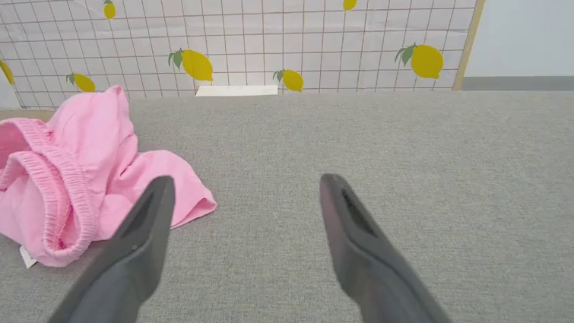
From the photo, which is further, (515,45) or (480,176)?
(515,45)

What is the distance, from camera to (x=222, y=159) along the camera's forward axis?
36.8 cm

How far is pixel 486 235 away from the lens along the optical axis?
11.65 inches

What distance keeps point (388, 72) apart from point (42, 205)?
3.009ft

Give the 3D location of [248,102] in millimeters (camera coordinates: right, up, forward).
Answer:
(-51, 77, 482)

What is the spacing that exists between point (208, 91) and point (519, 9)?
894 mm

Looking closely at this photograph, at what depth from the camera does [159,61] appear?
3.180ft

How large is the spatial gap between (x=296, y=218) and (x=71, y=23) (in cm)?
92.0

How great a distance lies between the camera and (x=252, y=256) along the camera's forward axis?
10.83 inches

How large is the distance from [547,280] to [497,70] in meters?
1.116

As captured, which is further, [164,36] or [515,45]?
[515,45]

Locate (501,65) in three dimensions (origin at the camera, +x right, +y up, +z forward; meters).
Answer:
(0.640, 0.291, 1.211)

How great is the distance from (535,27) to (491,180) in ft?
3.387

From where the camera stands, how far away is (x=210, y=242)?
284 mm

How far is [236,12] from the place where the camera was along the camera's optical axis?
90.2 cm

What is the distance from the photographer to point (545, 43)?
117.3 centimetres

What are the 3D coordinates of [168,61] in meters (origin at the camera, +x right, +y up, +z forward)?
(-0.323, 0.273, 0.973)

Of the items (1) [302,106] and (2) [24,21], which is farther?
(2) [24,21]

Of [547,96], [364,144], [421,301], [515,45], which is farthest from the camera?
[515,45]

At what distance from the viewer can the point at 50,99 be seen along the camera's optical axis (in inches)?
40.47

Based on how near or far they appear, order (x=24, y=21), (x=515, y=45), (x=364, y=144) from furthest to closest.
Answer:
1. (x=515, y=45)
2. (x=24, y=21)
3. (x=364, y=144)

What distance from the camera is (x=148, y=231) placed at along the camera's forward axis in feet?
0.268

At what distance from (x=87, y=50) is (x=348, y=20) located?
0.688m
